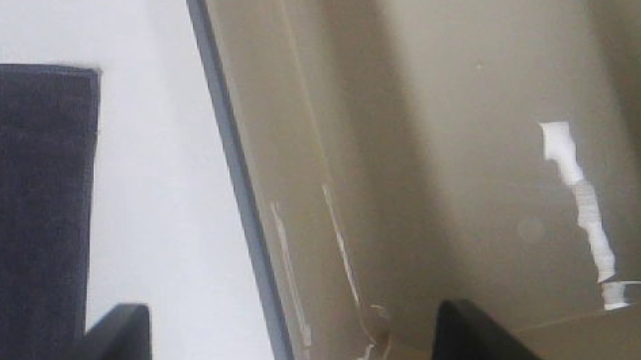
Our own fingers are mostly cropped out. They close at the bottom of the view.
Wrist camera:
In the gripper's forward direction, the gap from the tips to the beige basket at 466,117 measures 27.7 cm.
